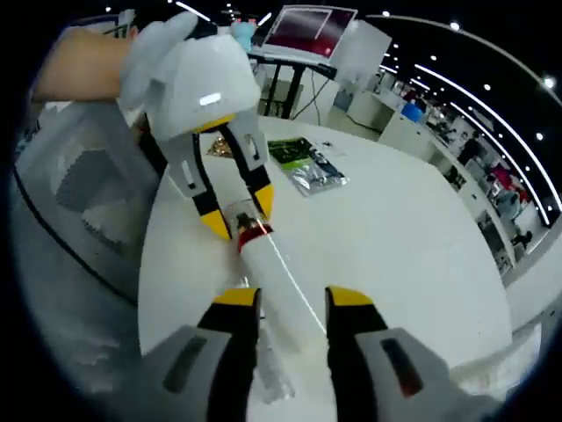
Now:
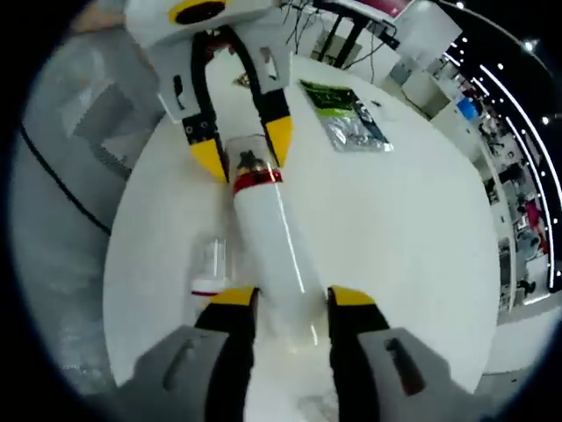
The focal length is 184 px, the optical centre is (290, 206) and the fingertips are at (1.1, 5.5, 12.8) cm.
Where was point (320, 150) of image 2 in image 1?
[291, 199]
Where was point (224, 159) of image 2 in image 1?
[226, 223]
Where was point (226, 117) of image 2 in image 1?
[217, 187]
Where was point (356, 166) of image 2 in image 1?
[323, 203]
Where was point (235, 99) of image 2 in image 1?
[219, 170]
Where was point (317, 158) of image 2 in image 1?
[291, 206]
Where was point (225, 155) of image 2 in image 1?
[226, 219]
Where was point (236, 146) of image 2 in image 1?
[232, 210]
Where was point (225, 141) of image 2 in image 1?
[223, 208]
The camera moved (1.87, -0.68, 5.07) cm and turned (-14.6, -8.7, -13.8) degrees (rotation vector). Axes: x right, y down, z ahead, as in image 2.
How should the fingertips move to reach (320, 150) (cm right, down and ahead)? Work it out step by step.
Same point in image 1: (291, 199)
Lens distortion: small
Corrected for the turn = (291, 199) rotated by (14.6, 8.7, 13.8) degrees = (327, 154)
Disparity in x = 327 - 320 = 7 px, too small to triangulate
Depth by eye ~ 20.8 cm
Right of the camera ~ 3.5 cm
Down from the camera ~ -6.6 cm
Offset = (right, down, depth) - fingertips = (3.5, -6.6, 20.8) - (1.1, 5.5, 12.8) = (2.4, -12.1, 8.0) cm
Between the fingers? no
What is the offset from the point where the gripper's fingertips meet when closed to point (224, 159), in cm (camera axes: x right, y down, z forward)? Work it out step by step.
Same point in image 1: (226, 223)
Lens distortion: small
Corrected for the turn = (226, 223) rotated by (14.6, 8.7, 13.8) degrees = (258, 164)
Disparity in x = 258 - 224 = 34 px
Pixels from centre = 258 - 290 = -32 px
Depth = (focal length * move right - pixels from centre * move ahead) / disparity = (184 * 1.87 - (-32) * 5.07) / 34 = (344.08 - (-162.24)) / 34 = 506.32 / 34 = 14.9 cm
Right of the camera ~ -5.7 cm
Down from the camera ~ -4.1 cm
Offset = (right, down, depth) - fingertips = (-5.7, -4.1, 14.9) - (1.1, 5.5, 12.8) = (-6.8, -9.6, 2.1) cm
Between the fingers? no
